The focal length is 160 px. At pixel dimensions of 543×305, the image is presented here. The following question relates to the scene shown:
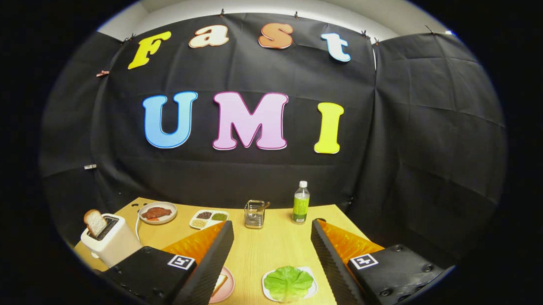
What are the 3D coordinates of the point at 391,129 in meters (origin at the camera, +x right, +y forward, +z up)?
(0.740, 0.798, 0.170)

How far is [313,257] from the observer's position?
1.310 feet

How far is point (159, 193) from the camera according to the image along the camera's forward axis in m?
0.77

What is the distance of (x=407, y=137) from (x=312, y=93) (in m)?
0.63

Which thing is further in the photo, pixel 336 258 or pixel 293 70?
pixel 293 70

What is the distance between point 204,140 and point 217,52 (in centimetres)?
57.8

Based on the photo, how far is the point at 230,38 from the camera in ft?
2.27

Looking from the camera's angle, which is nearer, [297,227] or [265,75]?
[297,227]

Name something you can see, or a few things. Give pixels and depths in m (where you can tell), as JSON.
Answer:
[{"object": "white toaster", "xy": [112, 241]}, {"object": "green lettuce leaf", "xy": [288, 283]}, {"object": "pink plate", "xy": [226, 286]}, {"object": "bread slice", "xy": [95, 222]}, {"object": "small wire holder", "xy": [254, 214]}, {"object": "green bottle", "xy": [300, 202], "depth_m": 0.607}]

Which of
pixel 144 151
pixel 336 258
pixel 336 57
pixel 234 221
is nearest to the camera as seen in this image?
pixel 336 258

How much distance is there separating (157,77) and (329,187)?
1.29m

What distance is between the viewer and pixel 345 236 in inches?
3.77

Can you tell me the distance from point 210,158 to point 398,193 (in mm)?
1079

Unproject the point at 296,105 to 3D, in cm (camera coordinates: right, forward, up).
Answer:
(13.2, 81.6, 28.5)

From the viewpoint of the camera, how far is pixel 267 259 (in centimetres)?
40.2

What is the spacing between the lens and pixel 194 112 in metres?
0.74

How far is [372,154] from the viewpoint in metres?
0.89

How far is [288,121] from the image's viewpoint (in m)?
0.82
